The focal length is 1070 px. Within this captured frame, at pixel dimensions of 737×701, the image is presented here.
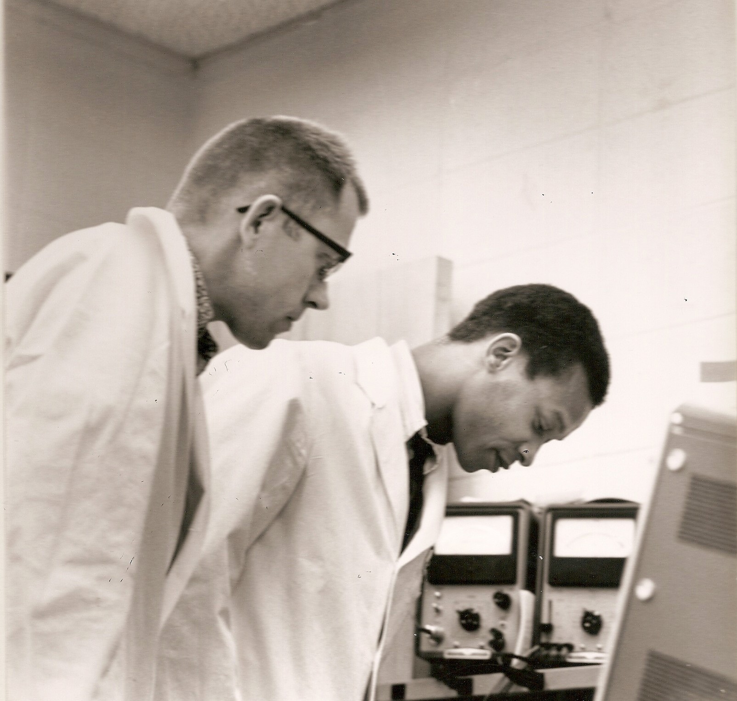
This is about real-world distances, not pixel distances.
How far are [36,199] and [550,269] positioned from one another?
0.84 m

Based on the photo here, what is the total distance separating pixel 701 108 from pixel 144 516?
1.02 meters

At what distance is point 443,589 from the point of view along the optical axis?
7.49 feet

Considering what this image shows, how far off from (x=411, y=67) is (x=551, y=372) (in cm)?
56

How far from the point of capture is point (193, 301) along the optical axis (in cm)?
137

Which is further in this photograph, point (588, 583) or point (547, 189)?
point (588, 583)

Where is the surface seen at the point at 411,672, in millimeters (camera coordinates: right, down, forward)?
(88, 668, 2221)

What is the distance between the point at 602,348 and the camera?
1.78 meters

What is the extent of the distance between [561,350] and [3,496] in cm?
91

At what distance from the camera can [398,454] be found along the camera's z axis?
65.2 inches

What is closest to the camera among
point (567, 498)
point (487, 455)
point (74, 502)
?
point (74, 502)

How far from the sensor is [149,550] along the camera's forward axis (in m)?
1.33

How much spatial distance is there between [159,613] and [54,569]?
0.18m

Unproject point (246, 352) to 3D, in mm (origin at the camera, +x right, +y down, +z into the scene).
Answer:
(-176, 3, 1544)

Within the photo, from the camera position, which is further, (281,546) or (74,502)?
(281,546)

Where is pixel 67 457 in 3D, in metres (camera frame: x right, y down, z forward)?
(-0.35, 0.12, 1.24)

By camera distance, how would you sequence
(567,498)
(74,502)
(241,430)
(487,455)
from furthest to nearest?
(567,498)
(487,455)
(241,430)
(74,502)

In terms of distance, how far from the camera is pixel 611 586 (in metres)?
2.11

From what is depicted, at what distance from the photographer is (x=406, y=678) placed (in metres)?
2.20

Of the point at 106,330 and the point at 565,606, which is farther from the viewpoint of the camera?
the point at 565,606

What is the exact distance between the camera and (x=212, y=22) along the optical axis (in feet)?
5.76

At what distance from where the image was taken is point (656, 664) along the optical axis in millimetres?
957

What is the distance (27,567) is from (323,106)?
0.87 metres
